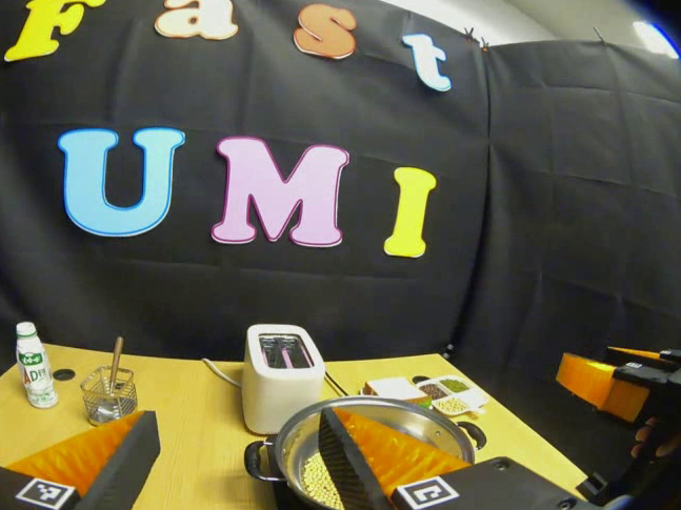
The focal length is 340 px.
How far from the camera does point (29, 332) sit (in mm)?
378

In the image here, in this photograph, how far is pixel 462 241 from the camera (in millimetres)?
1123

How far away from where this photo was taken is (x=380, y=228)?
38.85 inches

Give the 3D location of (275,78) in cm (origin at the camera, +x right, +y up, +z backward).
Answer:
(-13.9, 54.1, -78.3)

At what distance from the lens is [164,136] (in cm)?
70.4

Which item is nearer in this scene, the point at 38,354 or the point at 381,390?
the point at 38,354

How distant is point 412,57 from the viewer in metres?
0.912

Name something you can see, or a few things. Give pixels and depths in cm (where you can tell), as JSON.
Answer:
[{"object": "white toaster", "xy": [282, 379], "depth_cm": 49.0}, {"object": "pot", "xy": [319, 482]}, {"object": "small white bottle", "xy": [35, 380], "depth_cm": 37.3}, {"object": "wire basket", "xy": [108, 393]}]

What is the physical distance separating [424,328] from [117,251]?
1006 mm

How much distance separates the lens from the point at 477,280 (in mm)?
1163

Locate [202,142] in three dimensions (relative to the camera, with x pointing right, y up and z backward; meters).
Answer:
(-0.328, 0.327, -0.749)

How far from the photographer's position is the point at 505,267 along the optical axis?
3.489 ft

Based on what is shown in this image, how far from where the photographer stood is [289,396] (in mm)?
497

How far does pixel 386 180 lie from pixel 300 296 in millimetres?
452

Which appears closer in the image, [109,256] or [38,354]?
[38,354]

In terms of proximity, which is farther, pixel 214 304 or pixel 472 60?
pixel 472 60

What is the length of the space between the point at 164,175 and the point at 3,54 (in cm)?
74.1

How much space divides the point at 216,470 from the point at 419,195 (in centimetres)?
95.1
